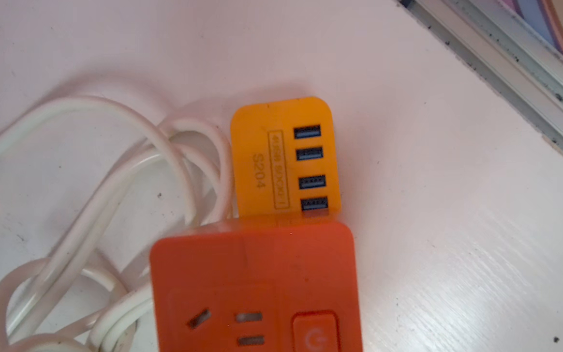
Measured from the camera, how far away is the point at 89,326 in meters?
0.19

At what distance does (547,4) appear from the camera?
0.17 meters

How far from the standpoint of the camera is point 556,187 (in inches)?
6.20

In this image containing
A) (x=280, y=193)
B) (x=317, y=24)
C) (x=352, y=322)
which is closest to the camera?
(x=352, y=322)

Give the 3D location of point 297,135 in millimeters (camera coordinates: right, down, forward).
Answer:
(8, -17, 153)

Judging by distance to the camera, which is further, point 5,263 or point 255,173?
point 5,263

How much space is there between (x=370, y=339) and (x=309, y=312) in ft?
0.33

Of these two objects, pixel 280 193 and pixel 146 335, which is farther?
pixel 146 335

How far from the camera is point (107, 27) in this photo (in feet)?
0.68

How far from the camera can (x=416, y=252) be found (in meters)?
0.17

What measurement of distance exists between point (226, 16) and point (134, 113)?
0.07 metres

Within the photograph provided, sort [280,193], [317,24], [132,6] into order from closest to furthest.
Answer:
[280,193]
[317,24]
[132,6]

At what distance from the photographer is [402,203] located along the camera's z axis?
171mm

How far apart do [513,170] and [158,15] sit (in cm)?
21.4

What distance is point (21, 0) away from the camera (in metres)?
0.22

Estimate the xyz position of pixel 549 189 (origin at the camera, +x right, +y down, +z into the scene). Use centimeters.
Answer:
(14.5, 0.6, 15.8)

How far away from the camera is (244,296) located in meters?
0.09

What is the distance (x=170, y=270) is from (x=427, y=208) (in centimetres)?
13.3

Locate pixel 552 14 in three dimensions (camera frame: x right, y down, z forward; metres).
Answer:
(0.148, -0.082, 0.166)

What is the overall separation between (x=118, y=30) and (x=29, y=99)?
2.61 inches

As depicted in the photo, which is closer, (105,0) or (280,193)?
(280,193)

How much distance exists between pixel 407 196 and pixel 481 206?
0.04 metres

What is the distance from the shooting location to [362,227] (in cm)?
17.4
